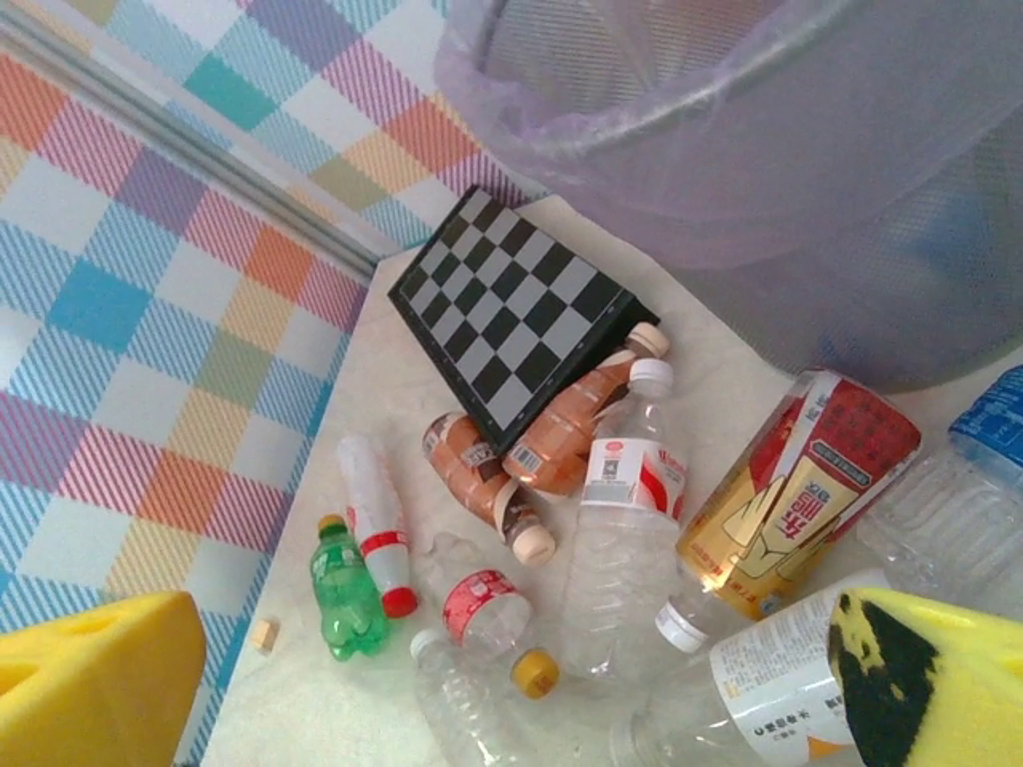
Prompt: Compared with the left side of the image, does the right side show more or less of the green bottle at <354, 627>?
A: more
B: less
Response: B

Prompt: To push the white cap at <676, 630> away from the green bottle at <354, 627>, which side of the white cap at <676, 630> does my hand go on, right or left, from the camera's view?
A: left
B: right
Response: A

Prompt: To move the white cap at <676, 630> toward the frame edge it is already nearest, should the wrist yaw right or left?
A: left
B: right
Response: A

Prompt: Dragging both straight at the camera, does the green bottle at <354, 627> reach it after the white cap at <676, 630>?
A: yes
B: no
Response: A

